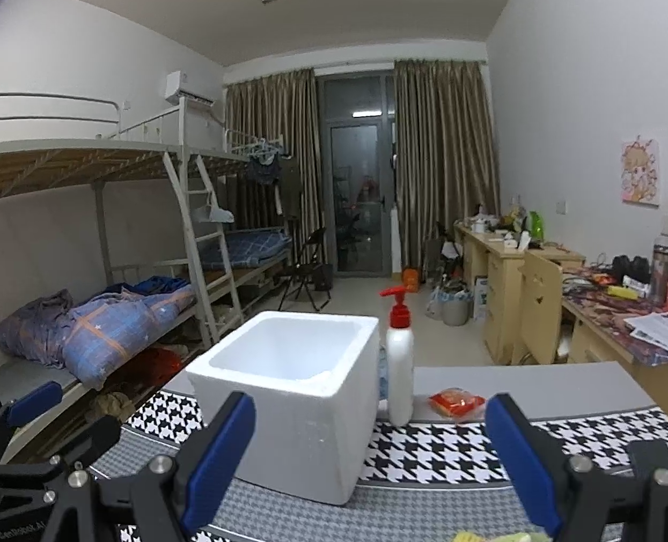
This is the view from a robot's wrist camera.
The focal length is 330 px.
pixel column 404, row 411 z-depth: 0.41 metres
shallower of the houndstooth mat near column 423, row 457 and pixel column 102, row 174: the houndstooth mat near column 423, row 457
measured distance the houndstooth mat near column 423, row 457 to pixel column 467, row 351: 1.88 metres
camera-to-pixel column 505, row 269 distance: 1.62 metres
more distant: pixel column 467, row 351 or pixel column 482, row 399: pixel column 467, row 351
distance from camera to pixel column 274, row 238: 3.60 metres
